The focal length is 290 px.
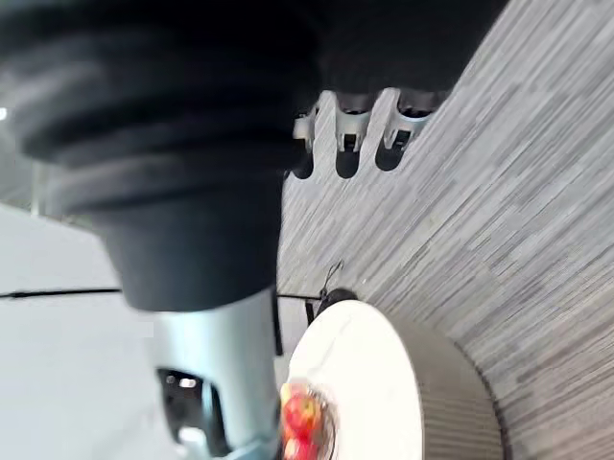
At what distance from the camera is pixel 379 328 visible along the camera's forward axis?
25.28 inches

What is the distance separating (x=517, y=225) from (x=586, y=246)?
159 millimetres

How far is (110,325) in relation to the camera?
1032mm

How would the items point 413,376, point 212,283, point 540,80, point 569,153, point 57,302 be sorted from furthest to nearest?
point 57,302
point 540,80
point 569,153
point 413,376
point 212,283

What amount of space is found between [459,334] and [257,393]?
81.6 cm

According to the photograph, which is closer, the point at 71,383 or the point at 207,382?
the point at 207,382

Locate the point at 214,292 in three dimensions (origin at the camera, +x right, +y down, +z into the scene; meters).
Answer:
(-0.024, 0.015, 0.081)

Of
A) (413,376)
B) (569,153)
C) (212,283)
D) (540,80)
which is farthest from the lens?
(540,80)

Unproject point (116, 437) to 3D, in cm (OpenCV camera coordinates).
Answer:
(-50.2, 54.4, 79.8)

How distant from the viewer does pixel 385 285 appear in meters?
1.104

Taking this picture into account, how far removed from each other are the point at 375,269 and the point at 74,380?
107.3 centimetres

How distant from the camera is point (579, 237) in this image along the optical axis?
58.8cm

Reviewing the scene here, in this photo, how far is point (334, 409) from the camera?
0.672 meters

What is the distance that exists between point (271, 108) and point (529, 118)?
1.018m

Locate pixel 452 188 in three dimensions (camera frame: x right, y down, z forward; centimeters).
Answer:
(51.1, -17.6, 96.6)

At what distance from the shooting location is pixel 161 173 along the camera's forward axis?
6.5cm

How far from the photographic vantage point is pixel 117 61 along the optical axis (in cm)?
5.4

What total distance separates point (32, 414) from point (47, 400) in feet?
0.153

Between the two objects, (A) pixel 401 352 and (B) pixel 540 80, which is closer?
(A) pixel 401 352

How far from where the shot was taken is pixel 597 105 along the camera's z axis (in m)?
0.638

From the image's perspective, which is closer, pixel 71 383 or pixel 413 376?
pixel 413 376

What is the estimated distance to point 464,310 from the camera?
0.769 m

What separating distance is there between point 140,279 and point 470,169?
1057 mm
